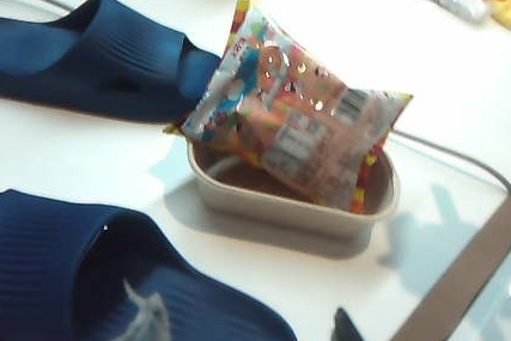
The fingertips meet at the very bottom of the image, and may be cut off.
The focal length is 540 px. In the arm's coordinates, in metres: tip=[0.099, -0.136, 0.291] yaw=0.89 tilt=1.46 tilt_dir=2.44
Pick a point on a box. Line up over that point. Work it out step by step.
Box: pixel (291, 211)
Spot straight below the gripper: below the picture
Gap right in the picture ≈ 0.048 m
Gap up in the picture ≈ 0.258 m
Picture right, in the arm's axes = (cos(yaw), sin(yaw)) = (cos(0.89), sin(0.89)) = (0.629, 0.777)
Picture up, in the arm's axes = (-sin(yaw), cos(yaw)) = (-0.777, 0.629)
Move = gap right * picture right + gap up * picture up = 0.048 * (0.629, 0.777) + 0.258 * (-0.777, 0.629) = (-0.170, 0.200) m
Goal = tip + move = (0.099, -0.136) + (-0.170, 0.200) = (-0.071, 0.064) m
Length of the move = sqrt((-0.170)^2 + 0.200^2) = 0.262 m
Lined up before the move (within 0.02 m)? 0.262 >= 0.02, so no
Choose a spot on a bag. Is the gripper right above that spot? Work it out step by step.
Bag: pixel (298, 115)
Spot straight below the gripper: below the picture
Gap right in the picture ≈ 0.040 m
Gap up in the picture ≈ 0.308 m
Picture right, in the arm's axes = (cos(yaw), sin(yaw)) = (cos(0.89), sin(0.89)) = (0.629, 0.777)
Picture up, in the arm's axes = (-sin(yaw), cos(yaw)) = (-0.777, 0.629)
Move = gap right * picture right + gap up * picture up = 0.040 * (0.629, 0.777) + 0.308 * (-0.777, 0.629) = (-0.214, 0.225) m
Goal = tip + move = (0.099, -0.136) + (-0.214, 0.225) = (-0.115, 0.089) m
Length of the move = sqrt((-0.214)^2 + 0.225^2) = 0.311 m
Lined up (within 0.02 m)? 0.311 >= 0.02, so no
